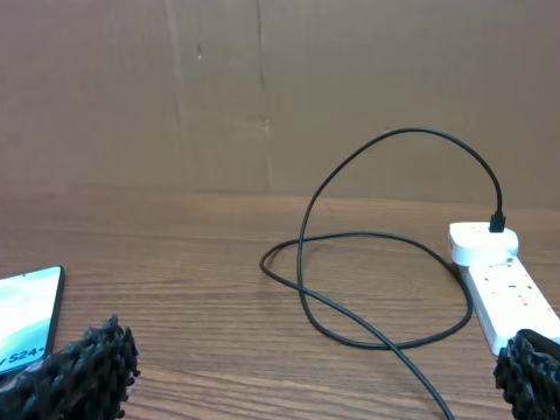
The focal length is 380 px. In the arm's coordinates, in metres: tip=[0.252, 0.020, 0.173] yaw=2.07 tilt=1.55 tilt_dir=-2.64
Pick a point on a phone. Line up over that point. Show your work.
Phone: at (7, 333)
Going straight down, the gripper lands: below the picture
Error right in the picture ≈ -0.293 m
Error up in the picture ≈ 0.185 m
Picture right, in the arm's axes = (cos(yaw), sin(yaw)) = (cos(2.07), sin(2.07)) = (-0.479, 0.878)
Picture up, in the arm's axes = (-sin(yaw), cos(yaw)) = (-0.878, -0.479)
Move = error right × picture right + error up × picture up = -0.293 × (-0.479, 0.878) + 0.185 × (-0.878, -0.479) = (-0.022, -0.346) m
Target = tip + move = (0.252, 0.020) + (-0.022, -0.346) = (0.230, -0.326) m
Distance to move = √((-0.022)² + (-0.346)²) = 0.347 m
Lined up before the move (within 0.02 m)? 0.347 ≥ 0.02, so no
